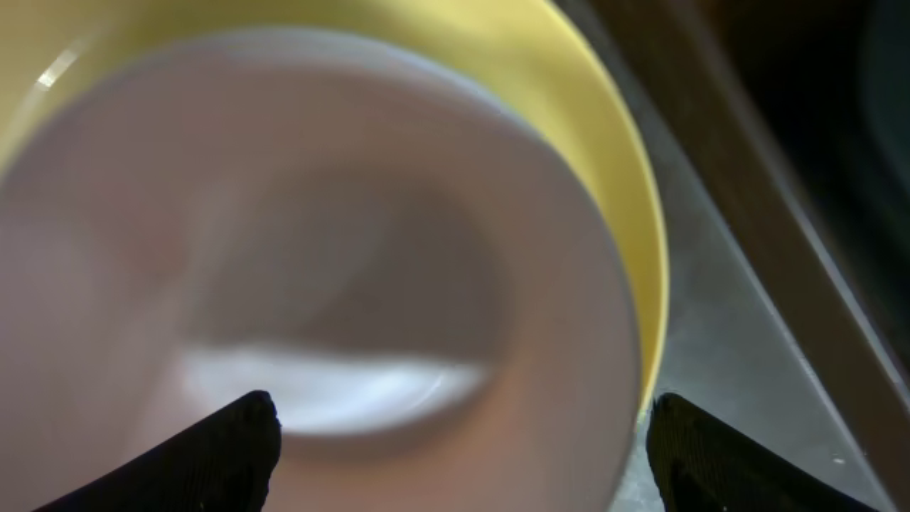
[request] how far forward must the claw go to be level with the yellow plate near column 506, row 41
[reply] 2.4 inches
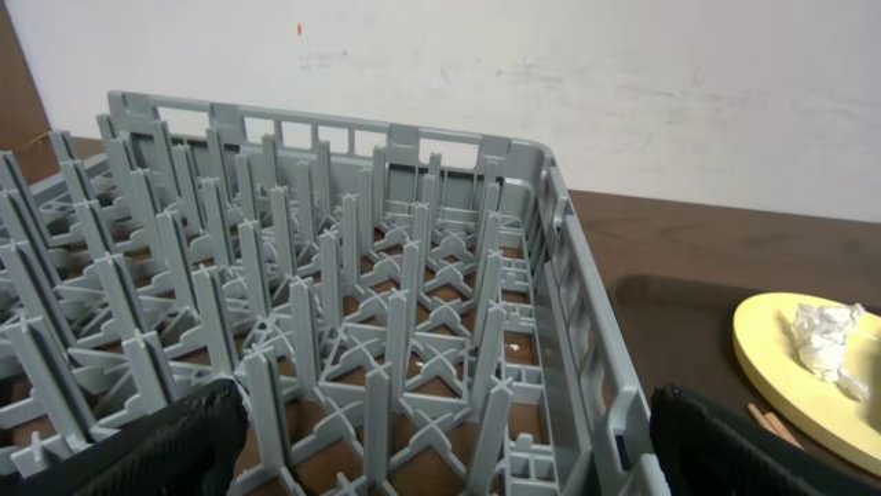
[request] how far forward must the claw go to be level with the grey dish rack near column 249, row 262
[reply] 7.4 inches
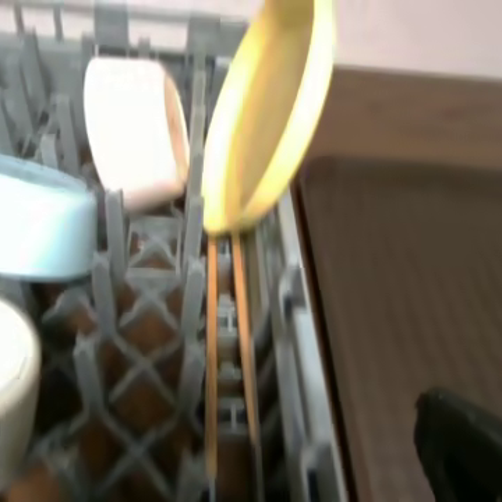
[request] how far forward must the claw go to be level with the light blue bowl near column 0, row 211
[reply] 6.0 inches
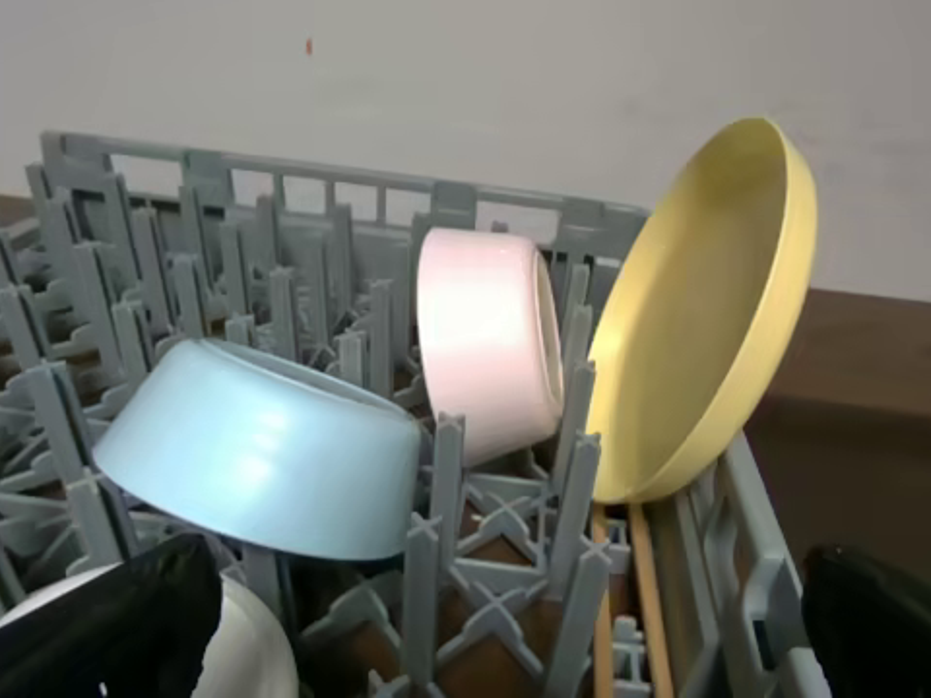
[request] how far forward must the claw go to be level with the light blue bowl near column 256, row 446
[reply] 3.5 inches
